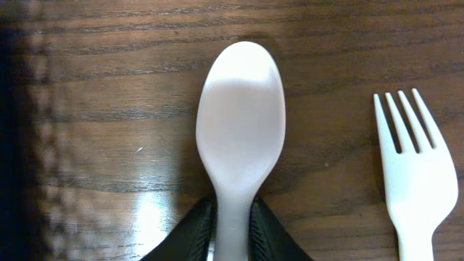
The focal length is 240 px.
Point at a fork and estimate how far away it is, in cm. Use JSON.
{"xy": [419, 172], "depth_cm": 8.5}
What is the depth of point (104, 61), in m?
0.094
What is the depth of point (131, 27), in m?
0.093
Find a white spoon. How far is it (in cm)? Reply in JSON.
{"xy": [241, 119], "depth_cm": 8.6}
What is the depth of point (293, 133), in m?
0.096
